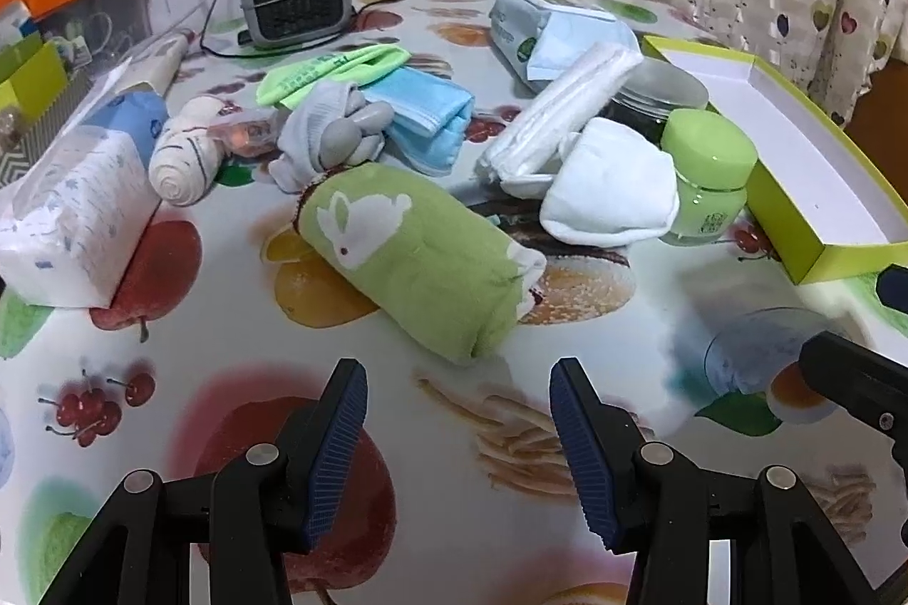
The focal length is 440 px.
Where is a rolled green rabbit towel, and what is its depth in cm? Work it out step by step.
Pixel: (414, 248)
Edges: (381, 309), (455, 198)
Size in the image = sqrt((455 - 381)**2 + (309 - 198)**2) = 133 px
Real size ~ 5.8 cm
Distance from the camera = focal length * real size / size in the image = 440 * 5.8 / 133 = 19.2 cm
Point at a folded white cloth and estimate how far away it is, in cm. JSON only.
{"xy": [609, 192], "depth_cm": 18.6}
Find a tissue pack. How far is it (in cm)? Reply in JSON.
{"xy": [79, 213], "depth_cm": 16.4}
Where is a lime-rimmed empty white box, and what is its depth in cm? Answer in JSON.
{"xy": [807, 170], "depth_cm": 27.3}
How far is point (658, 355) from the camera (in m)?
0.175
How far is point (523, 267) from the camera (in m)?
0.173
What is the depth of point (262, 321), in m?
0.188
